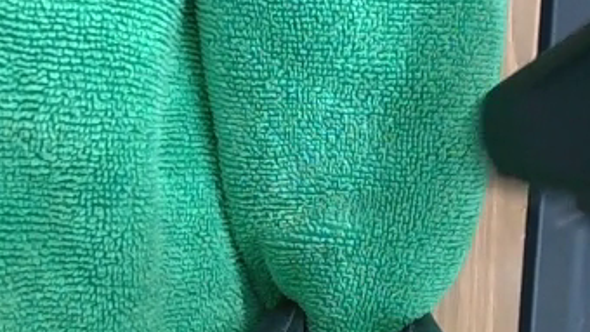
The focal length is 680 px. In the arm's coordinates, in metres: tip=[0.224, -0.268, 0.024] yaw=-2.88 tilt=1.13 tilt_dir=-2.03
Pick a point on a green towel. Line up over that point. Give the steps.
Green towel: pixel (144, 98)
Where the gripper would land: (293, 302)
Error right in the image ≈ -0.040 m
Error up in the image ≈ 0.045 m
Image right, in the arm's axes = (cos(yaw), sin(yaw)) = (cos(-2.88), sin(-2.88)) = (-0.966, -0.259)
Image up, in the arm's axes = (-sin(yaw), cos(yaw)) = (0.259, -0.966)
Move = error right × image right + error up × image up = -0.040 × (-0.966, -0.259) + 0.045 × (0.259, -0.966) = (0.050, -0.033) m
Goal = tip + move = (0.224, -0.268) + (0.050, -0.033) = (0.274, -0.301) m
Length of the move = √(0.050² + (-0.033)²) = 0.060 m
Lined up already (within 0.02 m)? 0.060 ≥ 0.02, so no
